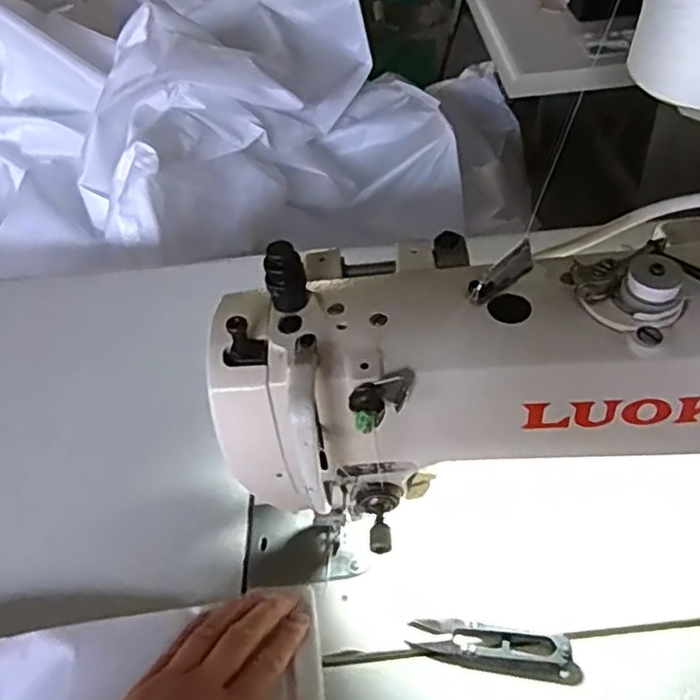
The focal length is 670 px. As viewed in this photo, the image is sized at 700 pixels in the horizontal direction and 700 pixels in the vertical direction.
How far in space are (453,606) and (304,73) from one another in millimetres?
1074

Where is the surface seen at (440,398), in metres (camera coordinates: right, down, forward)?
(0.044, 0.023, 0.318)

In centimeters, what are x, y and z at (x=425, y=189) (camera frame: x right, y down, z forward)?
(12.9, -27.0, 110.4)

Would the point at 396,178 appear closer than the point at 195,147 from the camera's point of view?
No

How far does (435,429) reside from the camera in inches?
13.15

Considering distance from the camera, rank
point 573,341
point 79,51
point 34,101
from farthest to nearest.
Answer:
1. point 79,51
2. point 34,101
3. point 573,341

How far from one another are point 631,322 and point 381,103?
3.738 feet

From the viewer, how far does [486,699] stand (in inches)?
16.35

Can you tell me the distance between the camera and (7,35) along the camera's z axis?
1.053 m

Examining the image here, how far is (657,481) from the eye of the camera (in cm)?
47.1

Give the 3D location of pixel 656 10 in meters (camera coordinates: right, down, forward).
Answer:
(0.318, -0.352, 0.654)

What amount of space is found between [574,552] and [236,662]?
23.5cm

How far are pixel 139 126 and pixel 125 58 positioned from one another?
125mm

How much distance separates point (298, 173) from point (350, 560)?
806 mm

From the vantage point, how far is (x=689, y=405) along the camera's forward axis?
0.312 metres

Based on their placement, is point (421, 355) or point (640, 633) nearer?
point (421, 355)

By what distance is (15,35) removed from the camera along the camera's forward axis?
1.055 m

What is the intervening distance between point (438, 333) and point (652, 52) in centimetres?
55.1

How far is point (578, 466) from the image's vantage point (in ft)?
1.620

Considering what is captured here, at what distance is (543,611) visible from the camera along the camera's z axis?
17.18 inches

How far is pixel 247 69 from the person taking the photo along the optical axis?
101.5 cm

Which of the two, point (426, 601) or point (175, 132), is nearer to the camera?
point (426, 601)

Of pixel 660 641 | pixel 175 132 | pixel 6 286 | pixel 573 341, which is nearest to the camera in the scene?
pixel 573 341
